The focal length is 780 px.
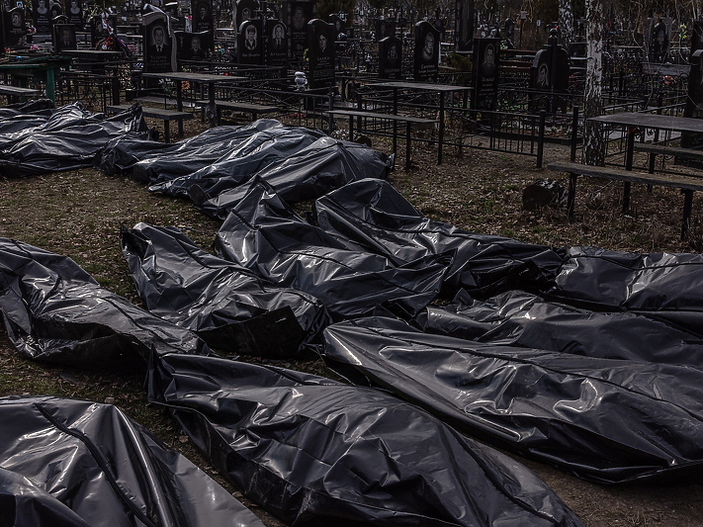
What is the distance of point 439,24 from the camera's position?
86.5 ft

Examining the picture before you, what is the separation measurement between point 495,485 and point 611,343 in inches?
77.6

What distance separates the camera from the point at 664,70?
17.3 m

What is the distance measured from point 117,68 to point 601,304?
15.7m

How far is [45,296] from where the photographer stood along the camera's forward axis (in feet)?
19.1

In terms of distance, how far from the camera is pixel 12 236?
27.2 feet

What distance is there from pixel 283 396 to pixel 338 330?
1203mm

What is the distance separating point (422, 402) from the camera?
4543 millimetres

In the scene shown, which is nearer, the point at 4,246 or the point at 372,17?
the point at 4,246

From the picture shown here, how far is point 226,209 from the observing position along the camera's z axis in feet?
29.2

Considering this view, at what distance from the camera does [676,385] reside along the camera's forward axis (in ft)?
14.3

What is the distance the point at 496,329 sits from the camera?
540 centimetres

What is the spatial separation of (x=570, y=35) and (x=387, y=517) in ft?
64.3

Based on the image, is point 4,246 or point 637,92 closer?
point 4,246

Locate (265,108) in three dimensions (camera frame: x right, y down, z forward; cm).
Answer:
(-153, -275, 1382)

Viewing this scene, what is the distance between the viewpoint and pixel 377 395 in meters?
4.09

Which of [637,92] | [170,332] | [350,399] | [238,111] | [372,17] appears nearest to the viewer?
[350,399]

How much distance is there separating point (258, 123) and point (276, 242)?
15.4ft

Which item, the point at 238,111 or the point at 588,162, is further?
the point at 238,111

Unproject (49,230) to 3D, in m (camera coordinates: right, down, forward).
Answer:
(-3.33, -0.36, 8.57)

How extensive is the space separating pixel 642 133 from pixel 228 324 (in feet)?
32.0

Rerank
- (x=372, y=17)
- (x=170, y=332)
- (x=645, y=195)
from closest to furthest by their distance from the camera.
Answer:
(x=170, y=332) < (x=645, y=195) < (x=372, y=17)

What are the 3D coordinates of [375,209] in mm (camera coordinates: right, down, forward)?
(238, -546, 7834)
